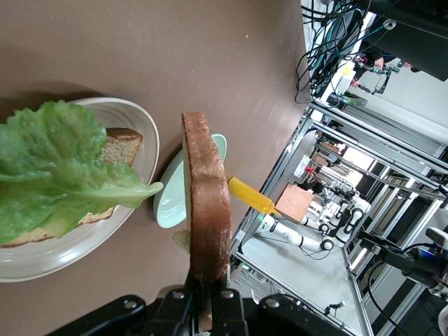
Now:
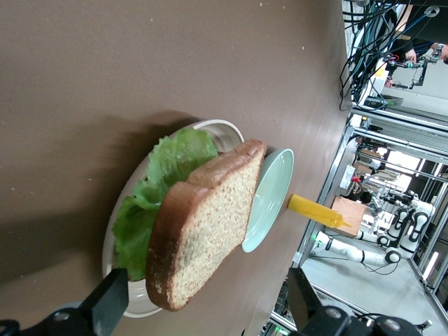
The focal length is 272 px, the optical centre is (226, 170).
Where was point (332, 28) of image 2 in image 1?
[287, 20]
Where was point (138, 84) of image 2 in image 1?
[9, 47]
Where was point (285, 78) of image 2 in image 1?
[223, 64]
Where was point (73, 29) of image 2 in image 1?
out of view
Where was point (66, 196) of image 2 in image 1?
out of view
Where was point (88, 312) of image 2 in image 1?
on the gripper
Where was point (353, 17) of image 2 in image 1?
[314, 14]
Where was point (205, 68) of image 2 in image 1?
[109, 42]
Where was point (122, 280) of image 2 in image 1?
on the gripper
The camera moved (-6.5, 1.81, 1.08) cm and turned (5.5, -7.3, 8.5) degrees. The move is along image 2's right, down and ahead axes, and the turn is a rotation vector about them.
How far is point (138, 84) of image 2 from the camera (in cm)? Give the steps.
Same point in image 1: (9, 47)
Lens distortion: small
With the camera's turn undone = (9, 47) rotated by (-5.5, 7.3, -8.5) degrees = (54, 113)
Disparity in x = 54 - 138 = -84 px
Pixels from centre = 54 - 226 = -172 px
Depth = (focal length * move right - pixels from centre * move ahead) / disparity = (272 * (-6.5) - (-172) * 1.08) / (-84) = (-1768 - (-185.76)) / (-84) = -1582.24 / (-84) = 18.8 cm
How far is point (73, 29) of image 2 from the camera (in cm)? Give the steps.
Same point in image 1: out of view, so can't triangulate
Estimated depth: about 13.8 cm
